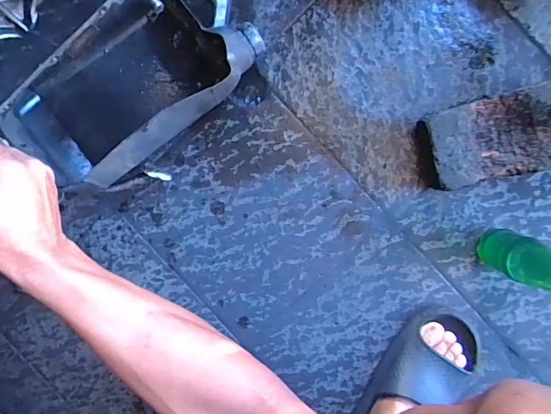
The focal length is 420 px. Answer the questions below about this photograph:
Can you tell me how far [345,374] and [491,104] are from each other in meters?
0.429

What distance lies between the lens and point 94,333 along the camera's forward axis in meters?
0.345

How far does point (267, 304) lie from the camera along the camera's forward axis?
64.5cm

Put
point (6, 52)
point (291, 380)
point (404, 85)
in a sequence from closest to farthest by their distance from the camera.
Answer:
point (6, 52)
point (404, 85)
point (291, 380)

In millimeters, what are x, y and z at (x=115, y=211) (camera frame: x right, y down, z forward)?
(-246, 7, 652)

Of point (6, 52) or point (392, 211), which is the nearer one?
point (6, 52)

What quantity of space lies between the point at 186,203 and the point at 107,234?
0.137 meters

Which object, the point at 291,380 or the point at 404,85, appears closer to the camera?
the point at 404,85

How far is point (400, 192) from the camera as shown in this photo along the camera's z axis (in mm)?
602

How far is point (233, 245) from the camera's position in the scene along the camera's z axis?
638mm

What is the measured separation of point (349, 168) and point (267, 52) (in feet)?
0.666

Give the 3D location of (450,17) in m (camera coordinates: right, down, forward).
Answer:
(0.236, -0.255, 0.575)

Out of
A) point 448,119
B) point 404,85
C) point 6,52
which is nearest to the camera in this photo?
point 6,52

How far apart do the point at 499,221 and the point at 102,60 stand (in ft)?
1.993

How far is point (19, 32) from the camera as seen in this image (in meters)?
0.405

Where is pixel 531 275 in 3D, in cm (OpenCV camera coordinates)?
(28.1, 7.5, 46.8)

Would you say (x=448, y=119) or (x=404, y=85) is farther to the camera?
(x=404, y=85)

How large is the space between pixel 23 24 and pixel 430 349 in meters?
0.611

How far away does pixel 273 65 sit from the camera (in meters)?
0.605

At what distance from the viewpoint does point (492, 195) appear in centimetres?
58.6

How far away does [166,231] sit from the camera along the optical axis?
0.647 m

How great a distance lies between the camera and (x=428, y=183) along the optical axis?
0.590 metres

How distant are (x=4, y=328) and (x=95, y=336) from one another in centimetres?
46.2
